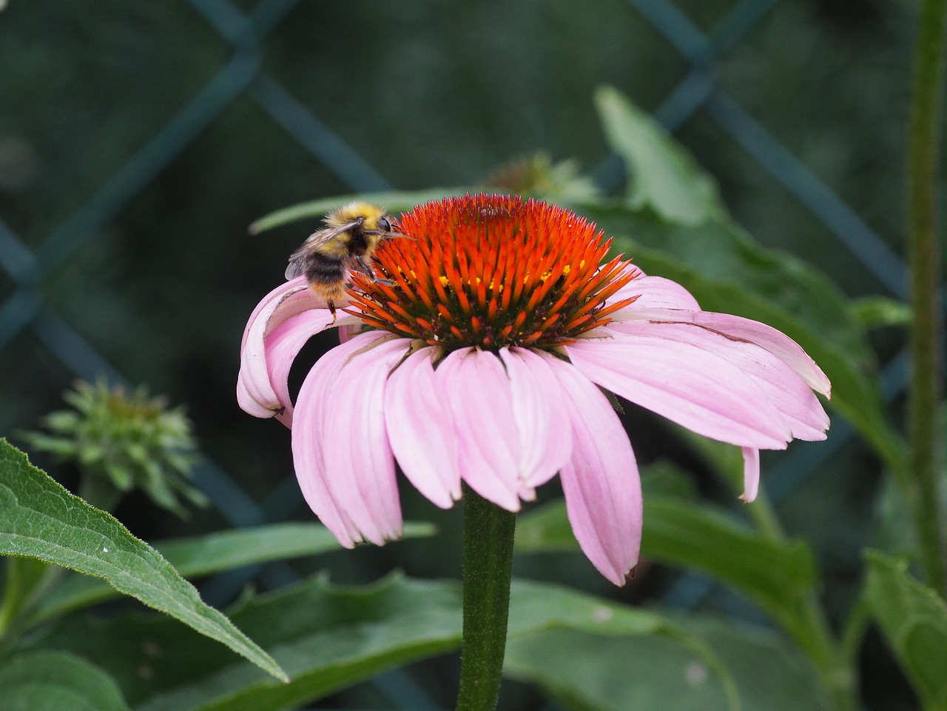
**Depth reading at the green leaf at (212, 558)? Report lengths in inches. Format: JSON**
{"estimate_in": 9.9}

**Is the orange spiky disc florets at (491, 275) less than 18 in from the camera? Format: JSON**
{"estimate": true}

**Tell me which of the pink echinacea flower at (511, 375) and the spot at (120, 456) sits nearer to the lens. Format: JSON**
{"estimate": "pink echinacea flower at (511, 375)"}

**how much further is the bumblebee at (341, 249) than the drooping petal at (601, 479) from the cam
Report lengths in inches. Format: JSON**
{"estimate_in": 1.3}

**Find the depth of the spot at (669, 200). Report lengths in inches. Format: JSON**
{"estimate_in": 13.1}

